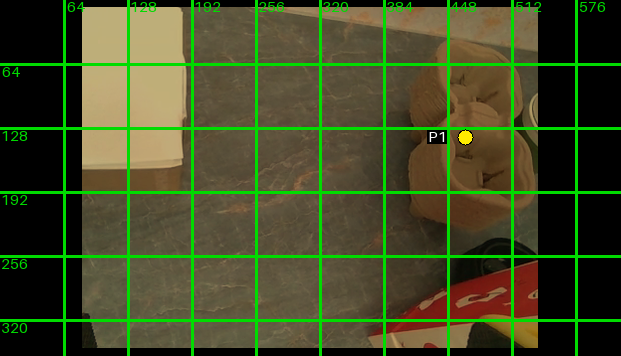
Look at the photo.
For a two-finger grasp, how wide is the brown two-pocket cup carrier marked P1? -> approx. 12.3 cm
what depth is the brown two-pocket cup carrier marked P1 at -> approx. 42.4 cm
